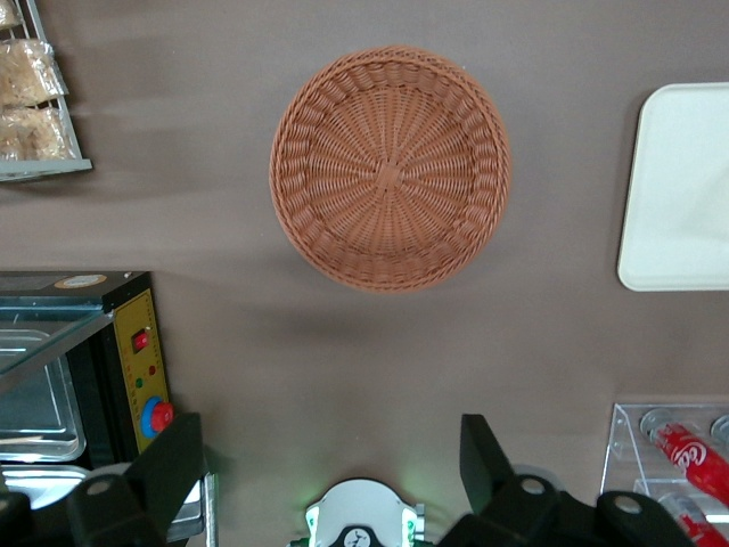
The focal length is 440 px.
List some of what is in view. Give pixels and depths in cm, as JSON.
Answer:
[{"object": "tray", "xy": [684, 228], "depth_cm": 59.1}]

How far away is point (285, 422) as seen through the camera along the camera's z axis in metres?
0.71

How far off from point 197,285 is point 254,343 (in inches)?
4.74

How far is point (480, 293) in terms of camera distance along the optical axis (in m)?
0.63

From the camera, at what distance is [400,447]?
2.341ft

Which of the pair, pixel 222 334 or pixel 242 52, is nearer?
pixel 242 52

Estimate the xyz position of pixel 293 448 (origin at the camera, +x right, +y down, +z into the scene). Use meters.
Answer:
(-0.122, 0.277, 0.724)

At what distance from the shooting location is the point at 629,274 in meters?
0.61

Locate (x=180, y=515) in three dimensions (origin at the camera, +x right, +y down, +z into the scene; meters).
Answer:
(-0.293, 0.370, 0.688)

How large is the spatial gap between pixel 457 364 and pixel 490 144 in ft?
1.06

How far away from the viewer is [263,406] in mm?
703

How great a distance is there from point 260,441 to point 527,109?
63.5cm

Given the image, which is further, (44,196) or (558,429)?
(558,429)

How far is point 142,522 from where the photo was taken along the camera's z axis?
8.6 centimetres

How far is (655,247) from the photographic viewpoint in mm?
600

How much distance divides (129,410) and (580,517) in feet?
2.06

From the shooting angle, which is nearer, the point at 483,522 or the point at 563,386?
the point at 483,522

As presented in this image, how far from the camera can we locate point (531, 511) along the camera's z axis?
0.313ft
